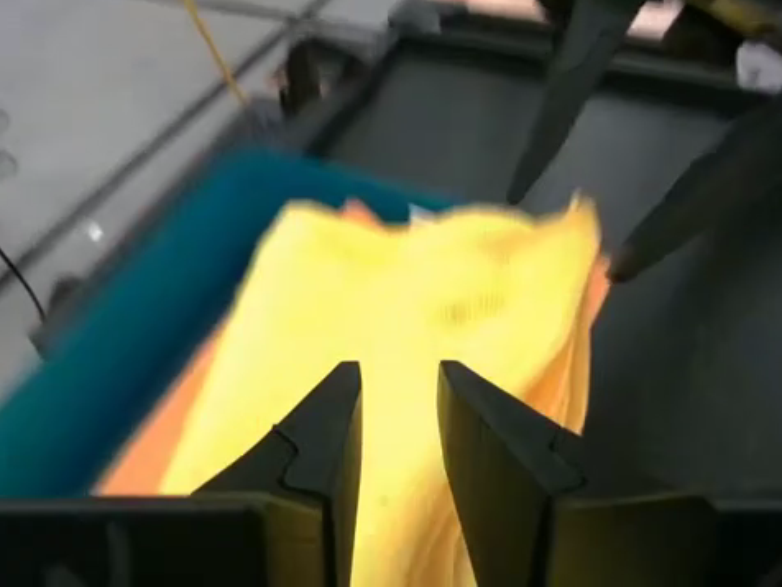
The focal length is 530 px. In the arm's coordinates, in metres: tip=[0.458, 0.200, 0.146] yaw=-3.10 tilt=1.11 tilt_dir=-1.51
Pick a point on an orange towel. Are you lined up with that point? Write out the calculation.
Orange towel: at (160, 448)
Where the gripper would land if lowered straight down: (393, 523)
Offset right in the picture ≈ -0.094 m
Offset up in the picture ≈ 0.044 m
Picture right, in the arm's axes = (cos(yaw), sin(yaw)) = (cos(-3.10), sin(-3.10)) = (-0.999, -0.042)
Picture up, in the arm's axes = (-sin(yaw), cos(yaw)) = (0.042, -0.999)
Move = offset right × picture right + offset up × picture up = -0.094 × (-0.999, -0.042) + 0.044 × (0.042, -0.999) = (0.096, -0.040) m
Goal = tip + move = (0.458, 0.200) + (0.096, -0.040) = (0.554, 0.160) m
Length of the move = √(0.096² + (-0.040)²) = 0.104 m
Lined up (within 0.02 m)? 0.104 ≥ 0.02, so no
